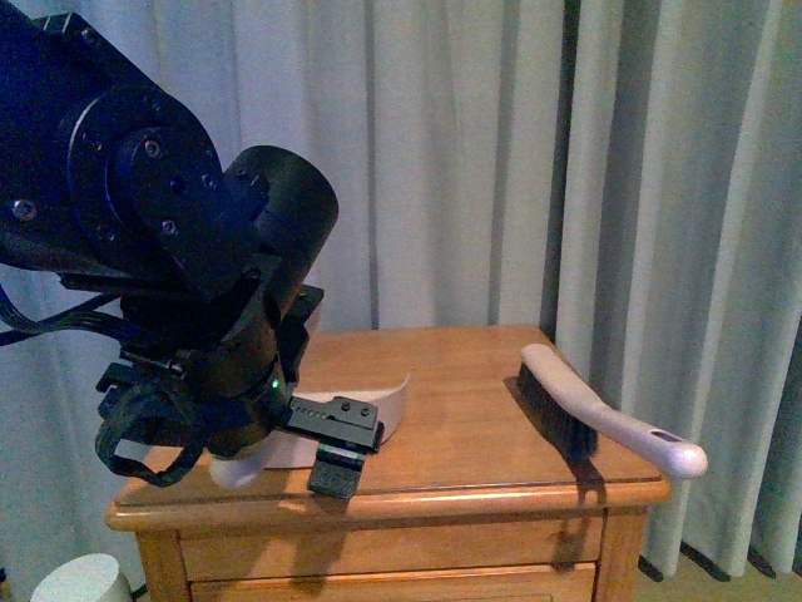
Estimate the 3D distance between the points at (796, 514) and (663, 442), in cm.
77.2
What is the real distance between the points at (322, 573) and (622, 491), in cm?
27.7
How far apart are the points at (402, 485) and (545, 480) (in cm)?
12.8
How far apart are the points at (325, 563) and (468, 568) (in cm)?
13.5
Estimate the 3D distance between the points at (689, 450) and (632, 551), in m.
0.219
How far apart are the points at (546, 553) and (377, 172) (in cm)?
54.8
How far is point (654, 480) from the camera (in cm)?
40.4
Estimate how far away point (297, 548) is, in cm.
43.2
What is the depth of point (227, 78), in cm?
74.6
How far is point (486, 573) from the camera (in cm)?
45.9
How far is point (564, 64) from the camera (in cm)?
69.8
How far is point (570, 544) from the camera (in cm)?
46.1
